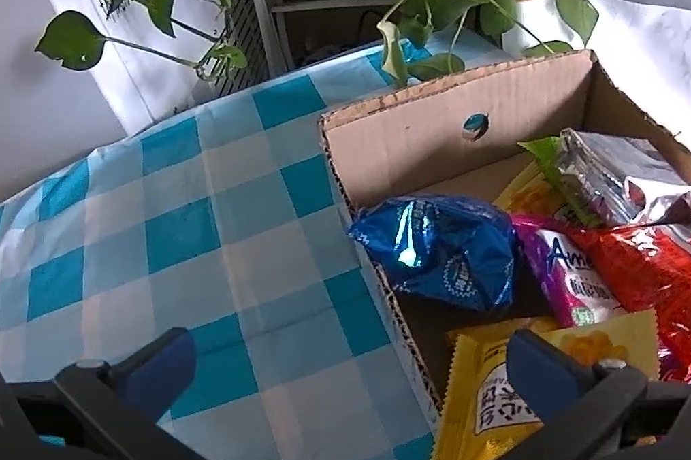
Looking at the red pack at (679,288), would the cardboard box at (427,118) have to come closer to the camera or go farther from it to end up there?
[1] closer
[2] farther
1

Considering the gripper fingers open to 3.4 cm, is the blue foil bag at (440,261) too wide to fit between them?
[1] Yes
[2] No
1

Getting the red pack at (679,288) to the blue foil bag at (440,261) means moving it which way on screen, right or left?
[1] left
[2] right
1

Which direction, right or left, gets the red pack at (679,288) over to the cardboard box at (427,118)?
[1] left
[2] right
1

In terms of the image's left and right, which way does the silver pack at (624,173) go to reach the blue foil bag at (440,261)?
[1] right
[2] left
2

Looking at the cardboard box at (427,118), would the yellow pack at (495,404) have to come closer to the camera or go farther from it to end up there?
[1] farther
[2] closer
1

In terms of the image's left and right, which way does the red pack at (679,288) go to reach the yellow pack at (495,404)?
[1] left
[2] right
1

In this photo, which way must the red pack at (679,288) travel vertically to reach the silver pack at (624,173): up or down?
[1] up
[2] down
1

